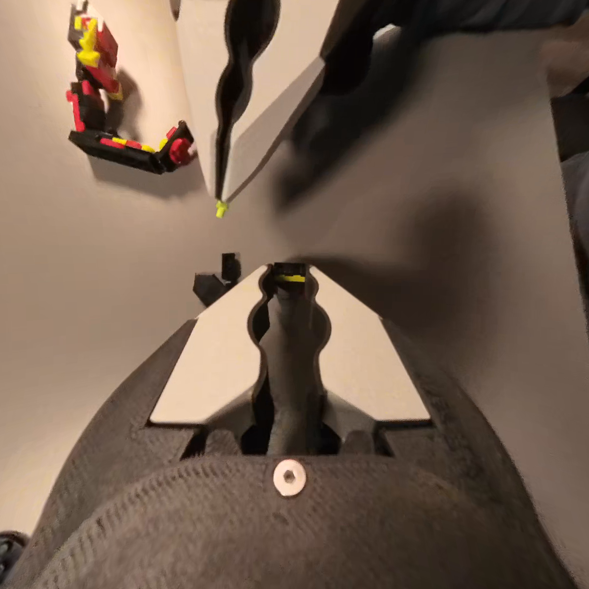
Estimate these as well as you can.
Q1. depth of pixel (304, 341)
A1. The camera is 162 millimetres from pixel (304, 341).

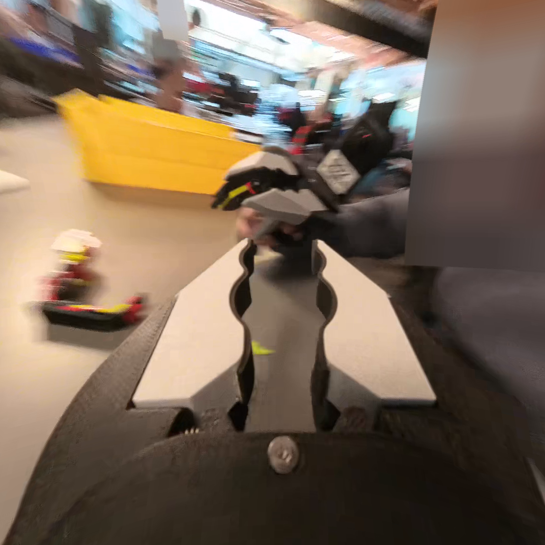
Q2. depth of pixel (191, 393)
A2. The camera is 65 millimetres from pixel (191, 393).

